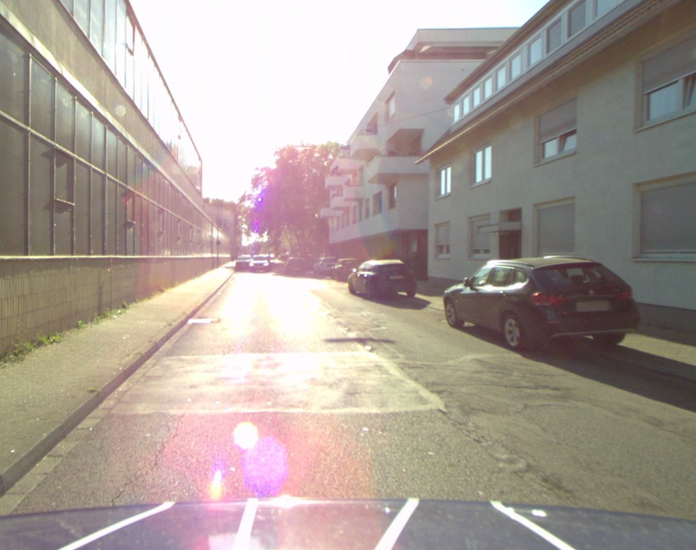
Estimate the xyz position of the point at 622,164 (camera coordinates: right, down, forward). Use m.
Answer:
(5.81, -2.45, 11.81)

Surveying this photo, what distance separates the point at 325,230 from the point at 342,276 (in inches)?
1456

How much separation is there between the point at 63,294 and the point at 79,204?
6.80 feet

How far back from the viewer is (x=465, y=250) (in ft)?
66.3

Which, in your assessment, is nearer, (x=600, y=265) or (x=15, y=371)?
(x=15, y=371)

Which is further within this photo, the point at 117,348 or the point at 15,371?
the point at 117,348

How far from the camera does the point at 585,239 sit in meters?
13.0

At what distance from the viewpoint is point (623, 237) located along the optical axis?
38.6ft

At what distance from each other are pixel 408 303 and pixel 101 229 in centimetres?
1170

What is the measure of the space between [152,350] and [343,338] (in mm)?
5005

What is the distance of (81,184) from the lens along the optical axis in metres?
8.53

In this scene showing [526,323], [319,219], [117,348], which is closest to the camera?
[117,348]

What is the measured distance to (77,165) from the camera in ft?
27.6

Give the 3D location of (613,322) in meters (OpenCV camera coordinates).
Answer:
(3.92, 0.71, 8.33)

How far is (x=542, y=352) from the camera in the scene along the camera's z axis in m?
8.17

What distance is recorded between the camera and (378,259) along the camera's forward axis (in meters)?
42.2

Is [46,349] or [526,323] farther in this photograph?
[526,323]

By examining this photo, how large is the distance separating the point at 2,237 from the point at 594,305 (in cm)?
907

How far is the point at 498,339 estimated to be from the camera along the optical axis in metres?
9.17

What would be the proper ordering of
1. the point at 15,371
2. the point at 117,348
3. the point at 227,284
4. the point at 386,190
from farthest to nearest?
the point at 386,190 > the point at 227,284 > the point at 117,348 > the point at 15,371

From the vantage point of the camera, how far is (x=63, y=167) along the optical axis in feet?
25.5

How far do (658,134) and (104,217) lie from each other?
12084 mm

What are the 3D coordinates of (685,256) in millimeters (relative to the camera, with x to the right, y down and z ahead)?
(6119, -371, 10388)
